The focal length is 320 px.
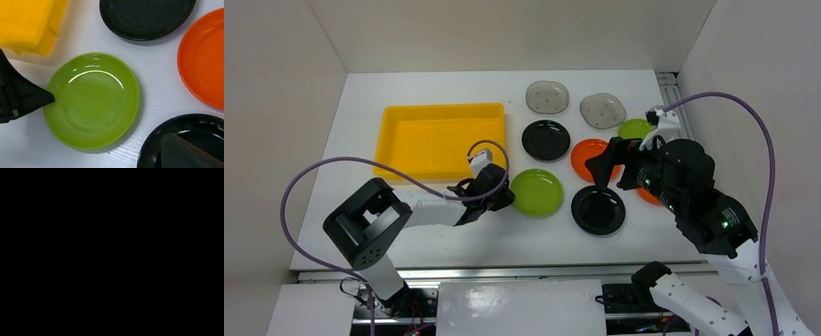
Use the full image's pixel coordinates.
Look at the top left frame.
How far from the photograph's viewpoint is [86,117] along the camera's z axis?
0.480 meters

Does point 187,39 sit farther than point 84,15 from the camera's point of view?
No

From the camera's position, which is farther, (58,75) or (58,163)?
(58,75)

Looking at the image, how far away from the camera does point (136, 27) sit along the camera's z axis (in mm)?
507

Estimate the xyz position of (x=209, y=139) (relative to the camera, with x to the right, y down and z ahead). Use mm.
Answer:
(126, 73, 426)

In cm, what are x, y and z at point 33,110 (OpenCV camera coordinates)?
(-11.6, 3.9, 46.3)

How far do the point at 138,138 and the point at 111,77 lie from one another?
102 mm

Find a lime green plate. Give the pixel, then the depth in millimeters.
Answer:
(92, 99), 487 millimeters

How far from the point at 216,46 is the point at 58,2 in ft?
0.828

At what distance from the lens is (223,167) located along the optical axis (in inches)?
4.00

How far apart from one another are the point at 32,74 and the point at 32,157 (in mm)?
140

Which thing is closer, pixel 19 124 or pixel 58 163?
pixel 58 163

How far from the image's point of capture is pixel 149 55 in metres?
0.493

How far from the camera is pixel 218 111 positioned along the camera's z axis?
441mm

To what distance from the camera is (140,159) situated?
1.411 ft

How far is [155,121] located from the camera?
457mm

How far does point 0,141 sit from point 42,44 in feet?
0.570

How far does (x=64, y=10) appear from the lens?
0.556 m
